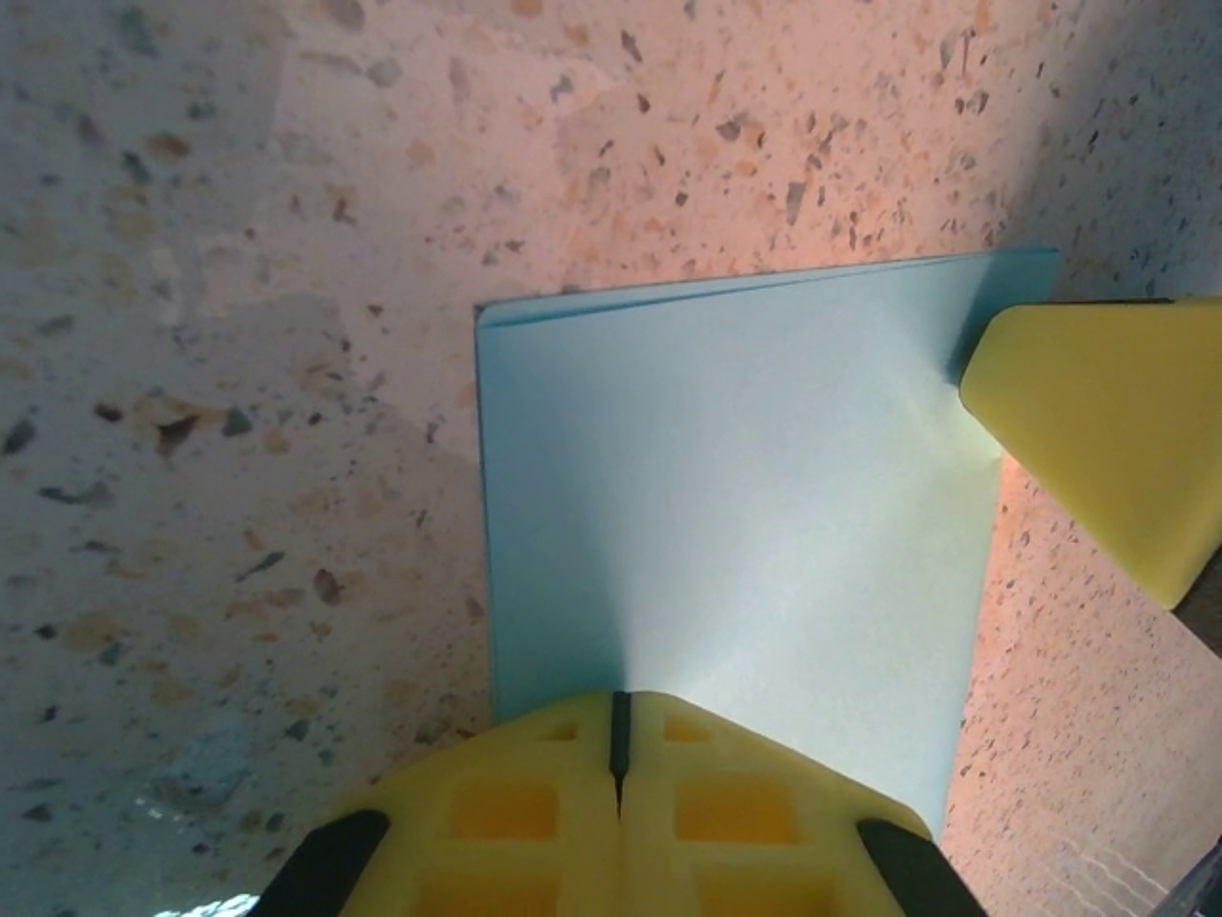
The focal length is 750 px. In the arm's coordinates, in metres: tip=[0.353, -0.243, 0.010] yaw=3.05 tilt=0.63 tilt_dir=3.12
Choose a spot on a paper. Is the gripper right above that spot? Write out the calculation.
Paper: at (736, 497)
Where the gripper would land: (611, 721)
Gap right in the image: about 0.019 m
Gap up in the image: about 0.027 m
Image right, in the arm's axes = (cos(yaw), sin(yaw)) = (cos(3.05), sin(3.05)) = (-0.996, 0.091)
Image up, in the arm's axes = (-sin(yaw), cos(yaw)) = (-0.091, -0.996)
Move = gap right * image right + gap up * image up = 0.019 * (-0.996, 0.091) + 0.027 * (-0.091, -0.996) = (-0.021, -0.025) m
Target = tip + move = (0.353, -0.243) + (-0.021, -0.025) = (0.332, -0.268) m
Distance to move = sqrt((-0.021)^2 + (-0.025)^2) = 0.033 m
Lined up (within 0.02 m)? 0.033 >= 0.02, so no
